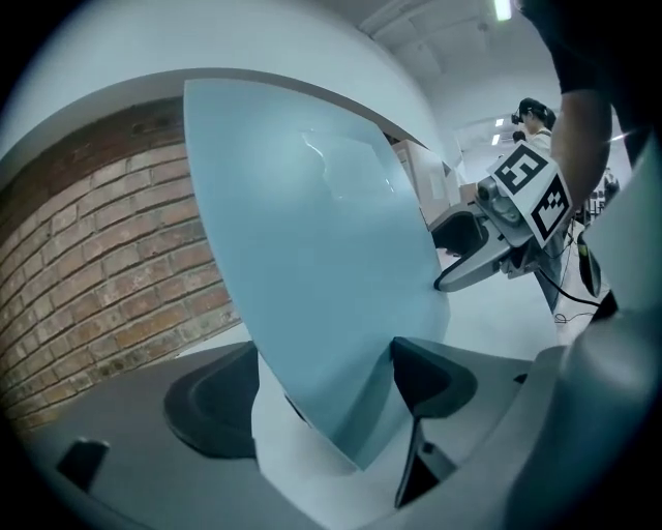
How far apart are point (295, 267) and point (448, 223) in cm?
22.6

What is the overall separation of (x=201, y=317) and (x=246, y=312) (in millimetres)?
413

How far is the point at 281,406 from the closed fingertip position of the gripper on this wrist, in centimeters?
15.8

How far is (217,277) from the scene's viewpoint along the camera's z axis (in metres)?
0.359

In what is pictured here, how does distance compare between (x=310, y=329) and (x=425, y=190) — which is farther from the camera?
(x=425, y=190)

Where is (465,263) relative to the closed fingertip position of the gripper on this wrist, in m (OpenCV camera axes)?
(0.144, -0.056, 0.027)

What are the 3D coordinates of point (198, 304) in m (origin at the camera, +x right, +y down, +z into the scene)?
(-0.330, 0.101, 0.327)

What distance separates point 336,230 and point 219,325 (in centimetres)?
44.4

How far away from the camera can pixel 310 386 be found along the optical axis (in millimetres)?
57

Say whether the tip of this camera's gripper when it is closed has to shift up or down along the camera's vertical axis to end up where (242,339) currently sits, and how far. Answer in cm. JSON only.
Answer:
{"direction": "down", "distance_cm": 12.1}

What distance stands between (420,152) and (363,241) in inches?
12.94

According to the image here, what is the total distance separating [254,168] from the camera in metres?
0.062

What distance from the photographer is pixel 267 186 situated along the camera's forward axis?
0.064 meters

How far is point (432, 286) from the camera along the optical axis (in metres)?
0.128

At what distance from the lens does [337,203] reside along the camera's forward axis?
0.089m

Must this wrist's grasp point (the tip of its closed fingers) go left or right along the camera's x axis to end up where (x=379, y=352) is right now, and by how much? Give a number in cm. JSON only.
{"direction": "right", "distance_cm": 2.2}

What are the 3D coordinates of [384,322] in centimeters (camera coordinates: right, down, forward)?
(3.5, 3.5, 9.0)

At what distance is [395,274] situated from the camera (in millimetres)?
103

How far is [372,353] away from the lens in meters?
0.078

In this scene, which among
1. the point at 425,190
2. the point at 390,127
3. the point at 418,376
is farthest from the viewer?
the point at 390,127

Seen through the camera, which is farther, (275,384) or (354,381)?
(275,384)

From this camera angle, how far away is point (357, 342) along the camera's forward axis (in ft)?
0.244

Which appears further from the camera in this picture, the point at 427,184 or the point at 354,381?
the point at 427,184

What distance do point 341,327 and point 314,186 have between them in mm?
75

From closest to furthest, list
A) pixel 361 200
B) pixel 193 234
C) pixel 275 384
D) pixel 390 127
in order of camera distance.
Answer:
1. pixel 361 200
2. pixel 275 384
3. pixel 193 234
4. pixel 390 127

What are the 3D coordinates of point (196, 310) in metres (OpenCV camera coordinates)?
(-0.335, 0.115, 0.323)

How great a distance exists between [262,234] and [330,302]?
4.3 centimetres
